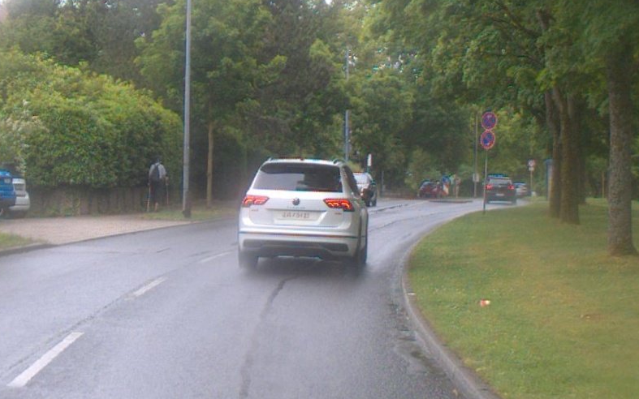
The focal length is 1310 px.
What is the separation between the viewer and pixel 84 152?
36657 mm

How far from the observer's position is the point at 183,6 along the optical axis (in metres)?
41.5

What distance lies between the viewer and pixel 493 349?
1087 centimetres

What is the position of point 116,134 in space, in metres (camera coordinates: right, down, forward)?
(-6.02, -1.86, 38.57)

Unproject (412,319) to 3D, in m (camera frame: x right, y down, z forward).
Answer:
(0.97, 1.21, 14.06)

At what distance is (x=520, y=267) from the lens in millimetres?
18601

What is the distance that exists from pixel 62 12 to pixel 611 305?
42565 mm

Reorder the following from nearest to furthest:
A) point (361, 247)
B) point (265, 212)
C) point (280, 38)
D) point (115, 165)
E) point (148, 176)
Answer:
point (265, 212), point (361, 247), point (115, 165), point (148, 176), point (280, 38)

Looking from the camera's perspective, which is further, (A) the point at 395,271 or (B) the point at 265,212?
(A) the point at 395,271

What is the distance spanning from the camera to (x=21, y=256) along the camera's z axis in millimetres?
21141

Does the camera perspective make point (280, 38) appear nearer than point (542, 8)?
No

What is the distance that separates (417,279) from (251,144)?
140ft

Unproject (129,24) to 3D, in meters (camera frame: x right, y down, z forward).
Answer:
(-7.88, -6.93, 53.81)

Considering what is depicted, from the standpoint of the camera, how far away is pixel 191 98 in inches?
1646

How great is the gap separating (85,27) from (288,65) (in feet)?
27.9

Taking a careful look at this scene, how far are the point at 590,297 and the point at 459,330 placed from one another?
10.4 feet

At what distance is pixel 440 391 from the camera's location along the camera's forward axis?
31.2 ft

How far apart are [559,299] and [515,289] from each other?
1.17 metres

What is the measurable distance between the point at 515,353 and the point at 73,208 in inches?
1096

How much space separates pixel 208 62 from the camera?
41517 mm

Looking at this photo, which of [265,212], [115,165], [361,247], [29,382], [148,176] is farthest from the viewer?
[148,176]

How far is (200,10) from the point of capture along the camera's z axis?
40.8 metres
